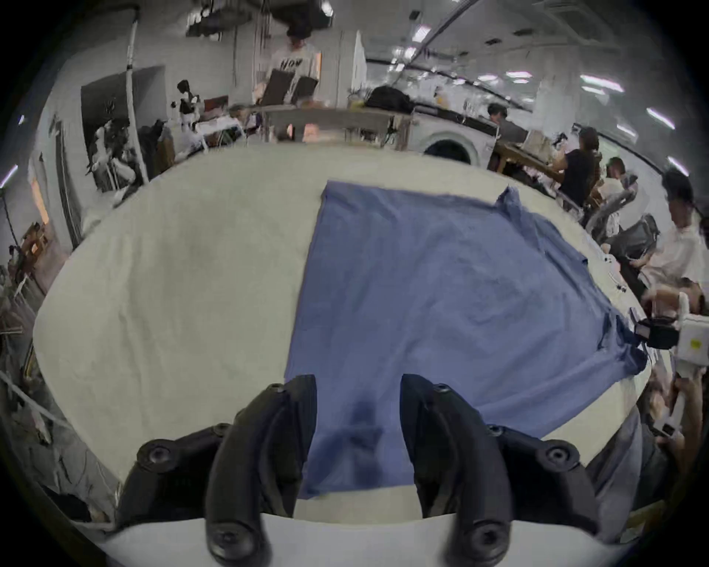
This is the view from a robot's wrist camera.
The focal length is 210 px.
Input: How far does pixel column 410, row 326 lie from the point of view of this shot (centimeters)?
Output: About 19.7 cm.
Input: From the camera's point of view, is pixel column 269, row 140 more than 200 cm away?
Output: Nope.
Input: Give an estimate of the distance between pixel column 269, row 140 and pixel column 430, row 261. Measure in centimeters.
Output: About 147.0 cm.
Input: Estimate the distance that separates pixel column 439, row 159 and pixel column 436, row 254. Measure in centimeters.
Output: About 83.3 cm.
Input: What is the direct line distance between pixel column 410, row 326 and pixel column 182, row 280 (centimeters)?
Output: About 27.4 cm.
Input: How much distance separates the camera from pixel column 439, row 159 (centimeters)?
Output: About 83.2 cm.
Input: the depth at pixel column 430, row 261 (centimeters)?
Output: About 26.6 cm.
Input: I want to know how far pixel column 204, row 409 is from the camera. Measure in centimeters.
Output: About 12.5 cm.
